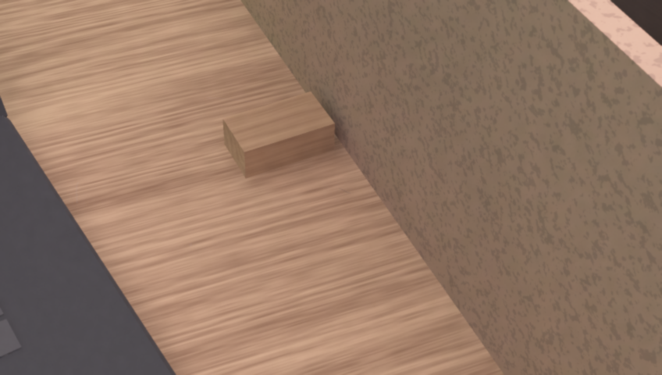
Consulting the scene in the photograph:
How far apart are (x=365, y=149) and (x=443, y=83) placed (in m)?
0.099

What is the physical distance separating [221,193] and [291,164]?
0.037 metres

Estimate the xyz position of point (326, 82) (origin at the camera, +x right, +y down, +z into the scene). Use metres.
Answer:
(-0.002, -0.050, 0.501)

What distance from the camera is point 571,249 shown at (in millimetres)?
338

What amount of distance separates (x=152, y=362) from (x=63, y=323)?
0.134 ft

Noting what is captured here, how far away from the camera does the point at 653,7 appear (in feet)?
1.467

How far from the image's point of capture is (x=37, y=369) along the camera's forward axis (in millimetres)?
397

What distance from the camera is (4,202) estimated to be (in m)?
0.459

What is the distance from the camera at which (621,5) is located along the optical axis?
460 millimetres

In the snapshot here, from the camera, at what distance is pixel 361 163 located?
1.611 feet

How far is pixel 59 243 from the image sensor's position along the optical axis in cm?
44.3

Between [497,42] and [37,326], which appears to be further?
[37,326]

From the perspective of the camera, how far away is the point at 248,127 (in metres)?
0.490

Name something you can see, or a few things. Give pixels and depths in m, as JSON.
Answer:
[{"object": "block", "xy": [279, 134], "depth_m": 0.486}]

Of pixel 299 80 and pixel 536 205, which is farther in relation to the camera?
pixel 299 80

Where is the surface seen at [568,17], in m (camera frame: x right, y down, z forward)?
(0.068, -0.048, 0.301)

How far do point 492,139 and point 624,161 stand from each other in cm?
7.4

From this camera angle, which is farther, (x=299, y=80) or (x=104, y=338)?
(x=299, y=80)
